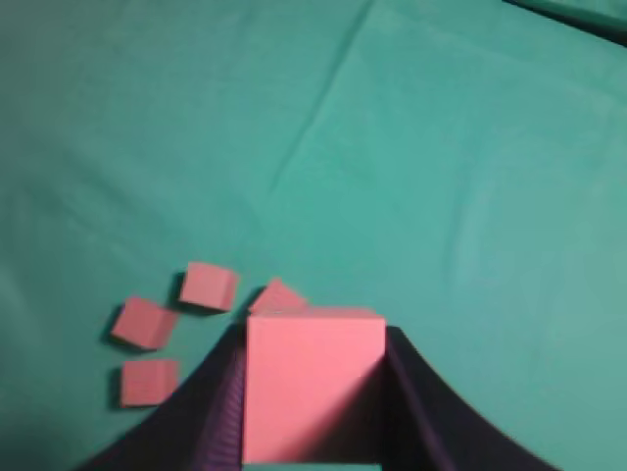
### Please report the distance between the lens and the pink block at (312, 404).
Roughly 10.4 cm

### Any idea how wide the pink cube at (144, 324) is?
Roughly 4.0 cm

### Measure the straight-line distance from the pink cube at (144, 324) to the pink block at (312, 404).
Roughly 28.4 cm

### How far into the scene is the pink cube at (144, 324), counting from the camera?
Roughly 35.6 cm

